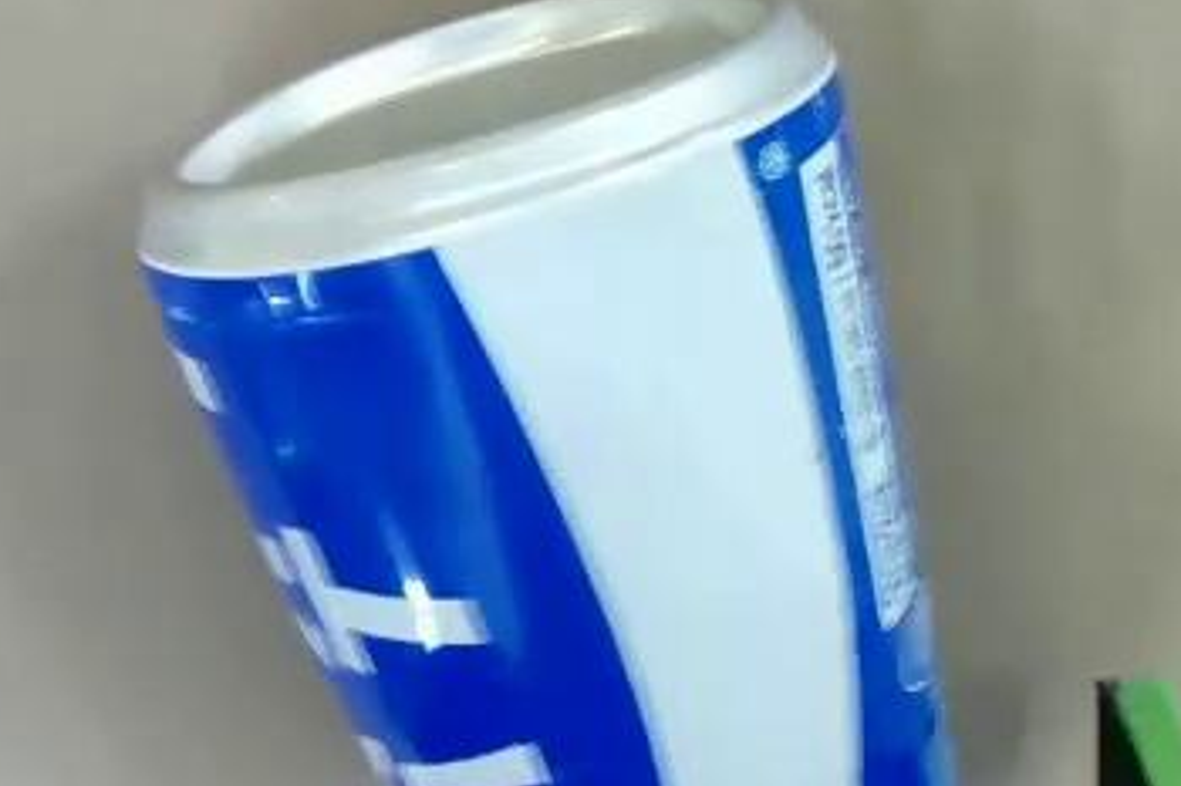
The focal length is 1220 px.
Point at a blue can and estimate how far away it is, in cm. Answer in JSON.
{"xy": [588, 558], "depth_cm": 8.0}
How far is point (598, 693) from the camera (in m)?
0.09
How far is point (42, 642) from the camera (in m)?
0.11
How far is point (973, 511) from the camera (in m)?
0.13
